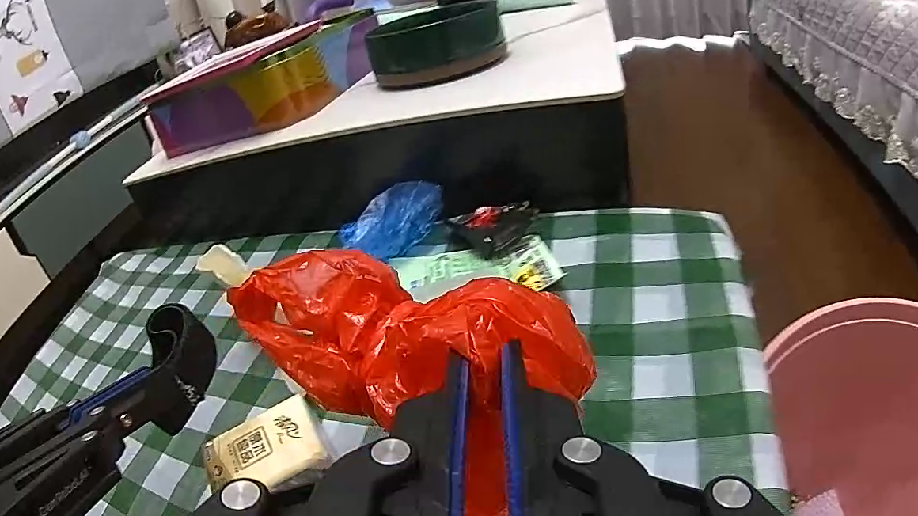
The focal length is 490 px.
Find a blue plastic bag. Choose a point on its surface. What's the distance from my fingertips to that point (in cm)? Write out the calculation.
Where the fingertips would meet: pixel (487, 375), depth ≈ 12.9 cm
Blue plastic bag: pixel (402, 216), depth ≈ 36.3 cm
Forward = object depth - fingertip depth = 36.3 - 12.9 = 23.4 cm
Right of the fingertips ≈ -6.2 cm
Down from the fingertips ≈ -5.6 cm
Straight-line distance = √(forward² + right² + down²) = √(23.4² + (-6.2)² + (-5.6)²) = 24.8 cm
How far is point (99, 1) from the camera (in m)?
1.131
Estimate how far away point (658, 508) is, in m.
0.063
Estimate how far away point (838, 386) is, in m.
0.304
